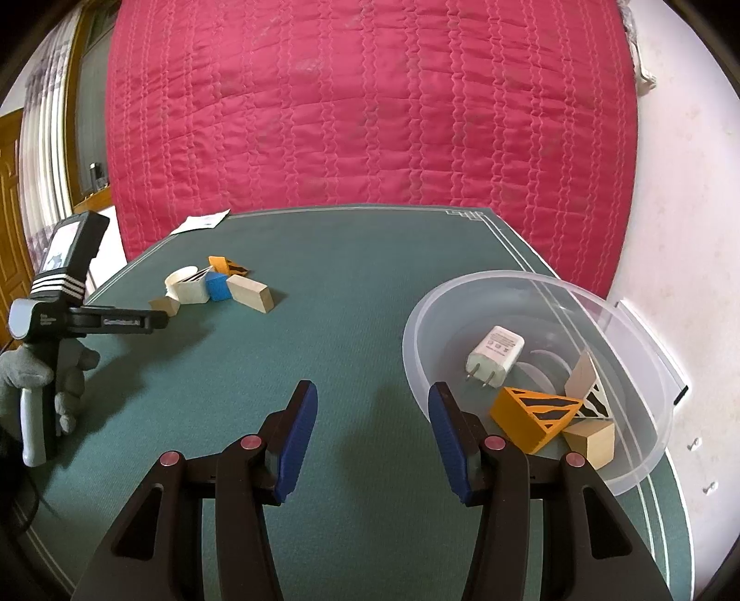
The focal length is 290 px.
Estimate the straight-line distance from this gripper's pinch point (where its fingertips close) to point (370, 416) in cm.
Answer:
5.8

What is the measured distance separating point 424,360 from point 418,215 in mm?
426

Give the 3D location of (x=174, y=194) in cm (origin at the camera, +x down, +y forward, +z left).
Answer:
(-35.5, 64.0, 57.8)

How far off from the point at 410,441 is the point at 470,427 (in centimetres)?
8.7

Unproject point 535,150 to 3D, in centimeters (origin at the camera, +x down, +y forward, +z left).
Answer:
(-40.2, 52.8, -40.1)

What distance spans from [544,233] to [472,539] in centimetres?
74.4

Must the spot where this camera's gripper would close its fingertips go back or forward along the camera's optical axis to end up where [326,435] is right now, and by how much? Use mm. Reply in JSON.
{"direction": "forward", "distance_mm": 38}

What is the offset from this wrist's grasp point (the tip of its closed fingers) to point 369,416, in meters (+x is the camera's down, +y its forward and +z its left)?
(0.030, 0.050, 0.002)

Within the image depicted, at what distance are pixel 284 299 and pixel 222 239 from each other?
11.74 inches

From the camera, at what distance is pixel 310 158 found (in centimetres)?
59.6

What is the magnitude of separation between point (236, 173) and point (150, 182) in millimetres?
344

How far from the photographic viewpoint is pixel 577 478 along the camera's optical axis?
0.05 metres

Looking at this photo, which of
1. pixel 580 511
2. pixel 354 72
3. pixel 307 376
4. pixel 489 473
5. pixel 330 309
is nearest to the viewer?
pixel 580 511

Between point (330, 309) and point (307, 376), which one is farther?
point (330, 309)

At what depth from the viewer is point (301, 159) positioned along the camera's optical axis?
0.60 meters

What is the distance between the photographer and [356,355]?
0.746ft

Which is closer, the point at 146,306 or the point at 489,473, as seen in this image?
the point at 489,473

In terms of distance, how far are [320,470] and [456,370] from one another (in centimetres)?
12.0

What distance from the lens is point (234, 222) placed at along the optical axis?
0.58 meters

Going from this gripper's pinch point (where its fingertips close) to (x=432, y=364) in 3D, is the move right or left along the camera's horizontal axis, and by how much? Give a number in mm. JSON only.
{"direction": "right", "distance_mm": 43}

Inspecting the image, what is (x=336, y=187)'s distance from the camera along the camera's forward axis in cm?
63.1

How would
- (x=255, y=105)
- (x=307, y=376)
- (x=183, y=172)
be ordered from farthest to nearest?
(x=183, y=172), (x=255, y=105), (x=307, y=376)

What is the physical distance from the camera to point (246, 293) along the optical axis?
275mm

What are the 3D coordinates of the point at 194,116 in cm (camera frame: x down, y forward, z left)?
(-53.9, 52.3, 47.7)

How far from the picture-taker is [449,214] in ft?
1.79

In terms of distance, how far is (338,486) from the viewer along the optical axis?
0.455 ft
